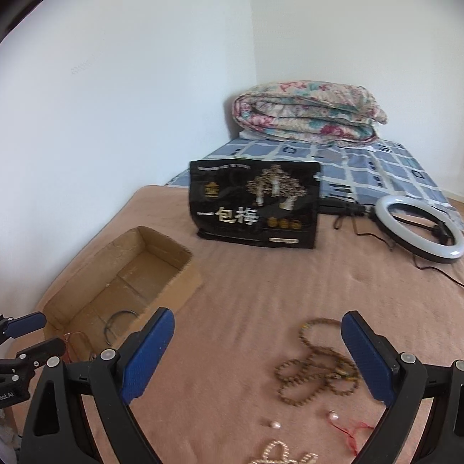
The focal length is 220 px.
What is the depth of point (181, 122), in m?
0.693
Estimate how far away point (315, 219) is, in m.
0.352
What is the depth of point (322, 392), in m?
0.204
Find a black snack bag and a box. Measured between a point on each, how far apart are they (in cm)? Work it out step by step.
Black snack bag: at (248, 202), depth ≈ 37.5 cm
Box: at (143, 271), depth ≈ 35.6 cm
Gap in the image plane ≈ 22.5 cm
Depth gap = 37.5 − 35.6 = 1.9 cm
Straight-line distance = √(gap in the image plane² + depth gap²) = √(22.5² + 1.9²) = 22.6 cm
